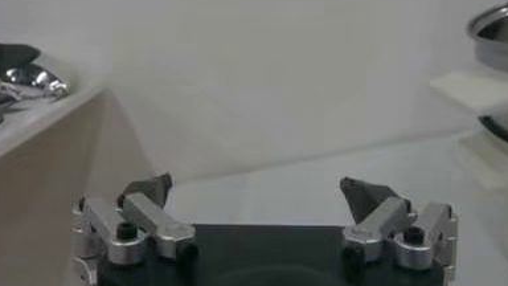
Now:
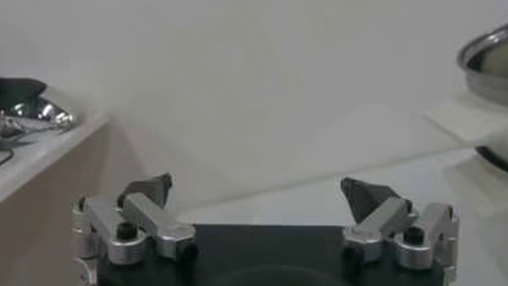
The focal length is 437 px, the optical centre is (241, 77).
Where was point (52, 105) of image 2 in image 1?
[46, 72]
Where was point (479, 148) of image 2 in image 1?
[487, 121]
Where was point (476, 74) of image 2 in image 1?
[486, 42]
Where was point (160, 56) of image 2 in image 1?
[158, 26]
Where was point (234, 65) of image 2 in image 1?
[233, 37]
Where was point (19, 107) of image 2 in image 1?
[11, 73]
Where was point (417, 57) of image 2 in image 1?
[421, 35]
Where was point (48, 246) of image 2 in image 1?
[39, 216]
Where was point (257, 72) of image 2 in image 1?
[256, 45]
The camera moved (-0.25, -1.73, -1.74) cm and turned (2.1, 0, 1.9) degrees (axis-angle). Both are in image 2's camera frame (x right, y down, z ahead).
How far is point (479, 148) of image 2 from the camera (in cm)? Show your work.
In image 1: (487, 121)
Lens distortion: small
Corrected for the turn = (487, 121) rotated by (-2.1, 0, -1.9) degrees = (490, 129)
Parallax in y = 129 - 148 = -19 px
Pixels from centre = 129 - 77 = 52 px
Depth = (focal length · move down - pixels from centre · move ahead) / parallax = (437 · (-1.73) - 52 · (-1.74)) / (-19) = (-756.01 - (-90.48)) / (-19) = -665.53 / (-19) = 35.0 cm
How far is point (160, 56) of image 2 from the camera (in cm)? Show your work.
In image 1: (158, 26)
Lens distortion: small
Corrected for the turn = (158, 26) rotated by (-2.1, 0, -1.9) degrees = (157, 45)
Parallax in y = 45 - 56 = -11 px
Pixels from centre = 45 - 77 = -32 px
Depth = (focal length · move down - pixels from centre · move ahead) / parallax = (437 · (-1.73) - (-32) · (-1.74)) / (-11) = (-756.01 - 55.68) / (-11) = -811.69 / (-11) = 73.8 cm
